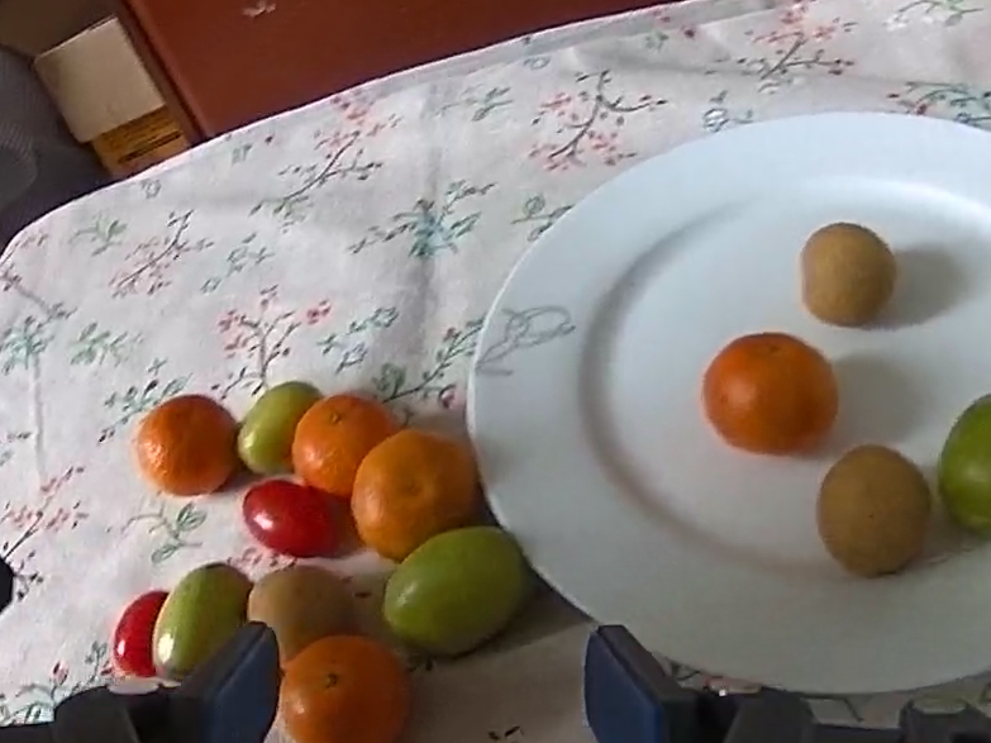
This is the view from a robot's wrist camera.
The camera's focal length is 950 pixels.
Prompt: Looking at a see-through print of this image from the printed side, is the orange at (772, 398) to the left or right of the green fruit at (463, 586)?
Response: right

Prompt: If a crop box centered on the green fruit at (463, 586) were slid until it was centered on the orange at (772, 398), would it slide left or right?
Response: right

